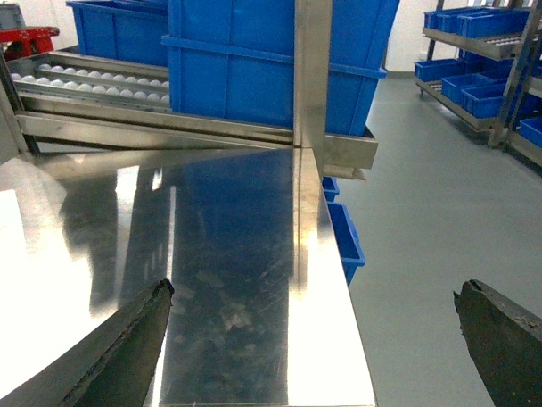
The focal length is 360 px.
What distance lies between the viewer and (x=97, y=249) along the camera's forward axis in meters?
0.458

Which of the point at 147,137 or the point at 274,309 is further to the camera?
the point at 147,137

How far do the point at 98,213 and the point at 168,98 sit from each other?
0.539 m

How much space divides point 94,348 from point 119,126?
763mm

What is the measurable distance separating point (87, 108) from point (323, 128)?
1.641 ft

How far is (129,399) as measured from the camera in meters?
0.082

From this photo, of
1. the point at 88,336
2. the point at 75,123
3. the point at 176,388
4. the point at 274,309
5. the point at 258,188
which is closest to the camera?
the point at 88,336

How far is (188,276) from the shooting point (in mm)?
409

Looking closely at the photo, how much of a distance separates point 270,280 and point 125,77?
99.3cm

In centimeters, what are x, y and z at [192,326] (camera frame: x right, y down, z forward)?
(-7.6, 11.9, 34.4)

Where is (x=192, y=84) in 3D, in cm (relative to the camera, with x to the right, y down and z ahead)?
(-17.4, -26.2, 79.2)

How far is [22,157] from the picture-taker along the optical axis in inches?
29.16

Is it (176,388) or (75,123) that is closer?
(176,388)

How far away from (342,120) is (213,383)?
65.2 cm

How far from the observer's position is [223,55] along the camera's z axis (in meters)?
0.755

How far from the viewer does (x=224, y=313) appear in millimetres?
357

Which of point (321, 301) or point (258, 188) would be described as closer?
point (321, 301)

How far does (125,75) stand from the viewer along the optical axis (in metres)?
1.141

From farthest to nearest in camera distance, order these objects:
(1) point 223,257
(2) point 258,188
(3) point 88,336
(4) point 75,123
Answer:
1. (4) point 75,123
2. (2) point 258,188
3. (1) point 223,257
4. (3) point 88,336

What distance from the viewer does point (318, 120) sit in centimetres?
72.0

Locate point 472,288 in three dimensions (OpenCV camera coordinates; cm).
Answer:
(5.3, 2.2, 9.0)

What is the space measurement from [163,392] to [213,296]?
0.111 metres

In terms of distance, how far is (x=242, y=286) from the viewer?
15.41 inches
